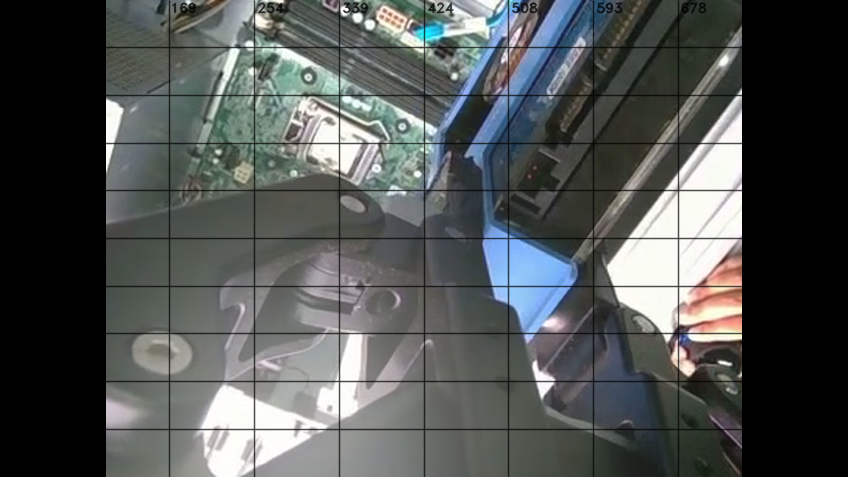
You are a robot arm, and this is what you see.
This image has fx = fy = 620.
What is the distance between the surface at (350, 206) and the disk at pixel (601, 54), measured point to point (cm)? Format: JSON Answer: {"value_cm": 6.1}
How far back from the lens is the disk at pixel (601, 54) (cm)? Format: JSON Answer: {"value_cm": 12.5}
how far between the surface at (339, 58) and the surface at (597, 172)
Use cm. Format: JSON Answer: {"value_cm": 33.8}
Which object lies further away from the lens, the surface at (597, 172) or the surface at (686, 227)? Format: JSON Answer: {"value": "surface at (686, 227)"}
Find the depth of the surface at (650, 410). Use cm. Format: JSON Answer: {"value_cm": 9.1}
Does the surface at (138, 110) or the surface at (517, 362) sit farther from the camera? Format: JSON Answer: {"value": "surface at (138, 110)"}
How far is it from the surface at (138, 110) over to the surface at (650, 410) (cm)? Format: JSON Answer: {"value_cm": 33.0}
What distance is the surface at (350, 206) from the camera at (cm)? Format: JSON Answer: {"value_cm": 10.8}
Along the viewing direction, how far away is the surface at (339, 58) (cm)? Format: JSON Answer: {"value_cm": 43.9}
